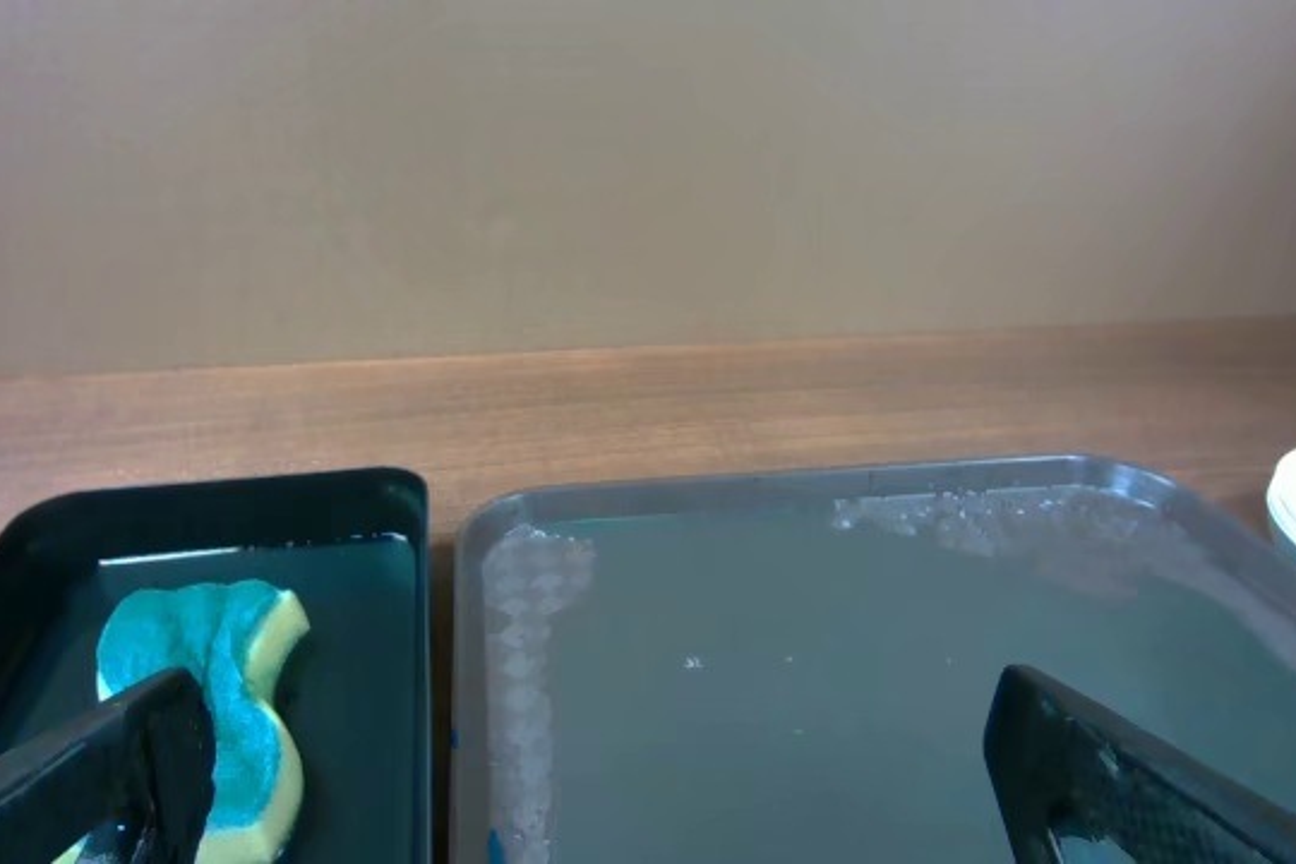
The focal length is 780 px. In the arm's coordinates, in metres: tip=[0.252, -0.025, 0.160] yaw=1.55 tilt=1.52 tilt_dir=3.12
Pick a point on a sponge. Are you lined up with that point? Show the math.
Sponge: pixel (224, 632)
Going straight down, the gripper lands: below the picture
Offset right in the picture ≈ -0.140 m
Offset up in the picture ≈ 0.156 m
Picture right, in the arm's axes = (cos(yaw), sin(yaw)) = (cos(1.55), sin(1.55)) = (0.021, 1.000)
Picture up, in the arm's axes = (-sin(yaw), cos(yaw)) = (-1.000, 0.021)
Move = offset right × picture right + offset up × picture up = -0.140 × (0.021, 1.000) + 0.156 × (-1.000, 0.021) = (-0.159, -0.137) m
Goal = tip + move = (0.252, -0.025) + (-0.159, -0.137) = (0.093, -0.162) m
Distance to move = √((-0.159)² + (-0.137)²) = 0.210 m
Lined up (within 0.02 m)? 0.210 ≥ 0.02, so no
